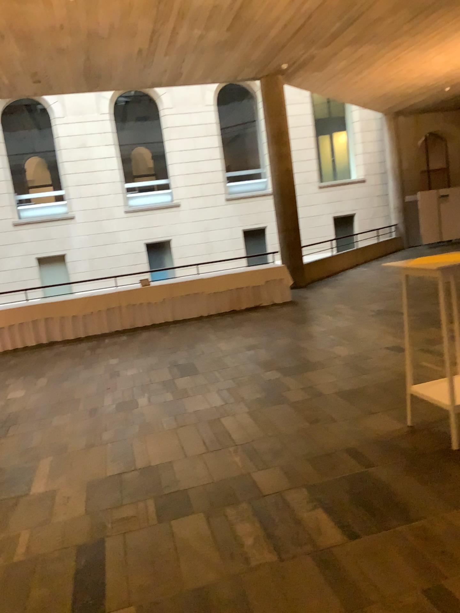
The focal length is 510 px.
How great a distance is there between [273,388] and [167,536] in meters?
2.27

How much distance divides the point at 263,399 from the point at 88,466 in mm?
1602

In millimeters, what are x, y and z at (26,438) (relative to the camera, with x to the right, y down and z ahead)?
(-1733, 1185, 4352)

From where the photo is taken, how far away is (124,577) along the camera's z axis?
2404 millimetres

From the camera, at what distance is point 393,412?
12.6 ft

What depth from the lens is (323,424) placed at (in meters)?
3.81

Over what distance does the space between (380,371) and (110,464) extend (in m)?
2.57

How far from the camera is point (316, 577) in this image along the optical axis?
2217mm

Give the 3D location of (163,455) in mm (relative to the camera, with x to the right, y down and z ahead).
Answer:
(-475, 1117, 3660)

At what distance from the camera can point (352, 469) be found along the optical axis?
3086 millimetres

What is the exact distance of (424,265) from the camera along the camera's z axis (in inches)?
128

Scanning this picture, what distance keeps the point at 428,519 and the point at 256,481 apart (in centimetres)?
102

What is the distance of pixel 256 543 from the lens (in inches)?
98.7

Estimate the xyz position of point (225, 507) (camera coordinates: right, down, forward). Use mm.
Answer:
(-21, 1169, 2859)

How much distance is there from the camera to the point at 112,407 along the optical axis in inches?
192

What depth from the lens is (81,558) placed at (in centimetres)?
259
